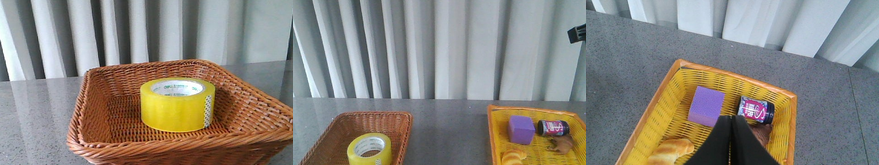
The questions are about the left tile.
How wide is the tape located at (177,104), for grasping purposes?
4.3in
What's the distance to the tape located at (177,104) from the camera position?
14.9in
